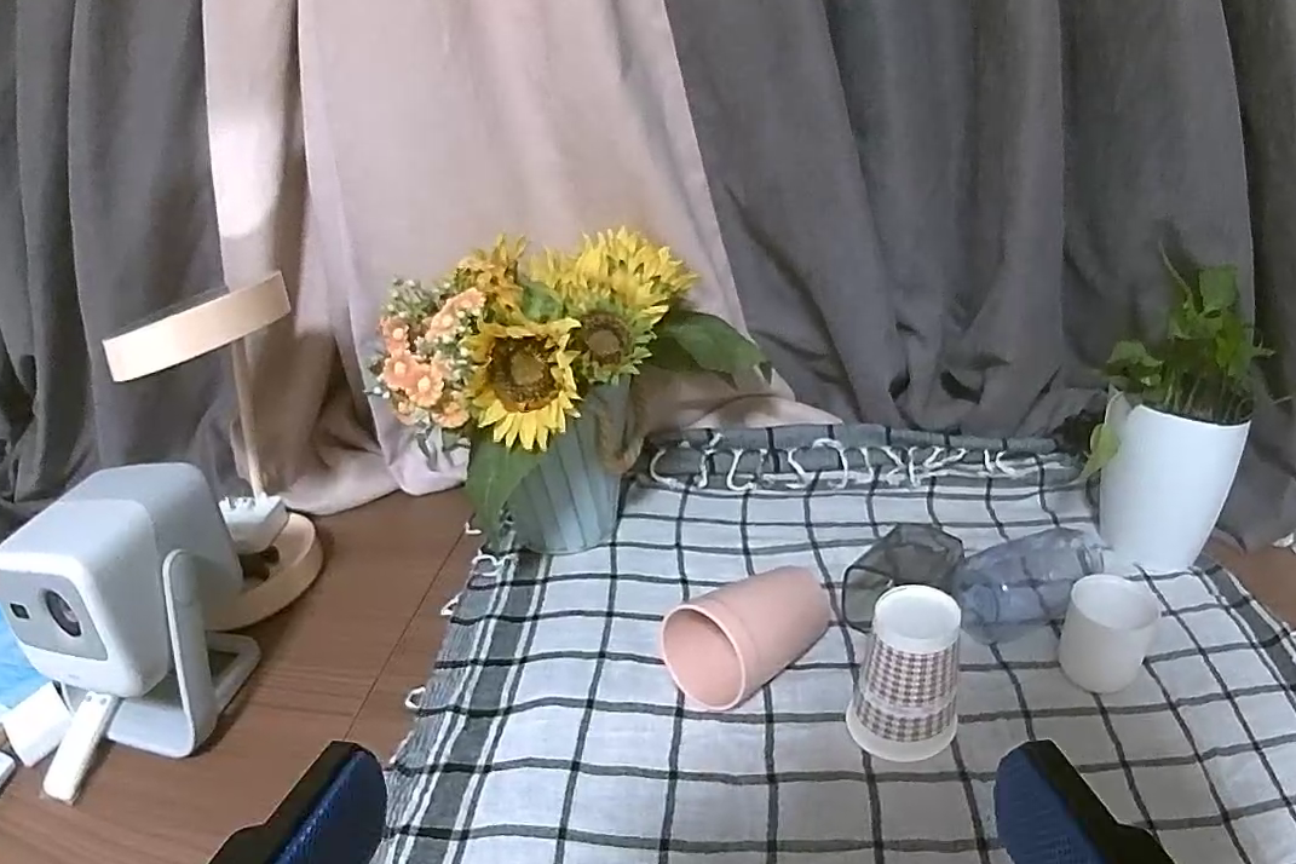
(1) Facing the camera, which way do I nudge the patterned cup at (903, 710) so it gets nearer the white cup at (1111, 623), my left or right?
Solution: left
(2) A card covers exactly one half of the image, left or right. Which half must it be if the patterned cup at (903, 710) is showing?
Solution: left
(3) If this image were rotated 180 degrees, on which side of the pink cup at (729, 640) would the white cup at (1111, 623) be, right or left?
Solution: left
(4) Reading the photo left to right like a line of English text, do you come to the white plant pot at (1171, 471) after or before the photo's centre?
Solution: after
(5) Which side of centre, left or right, is the only one the white plant pot at (1171, 471) is present in?
Solution: right
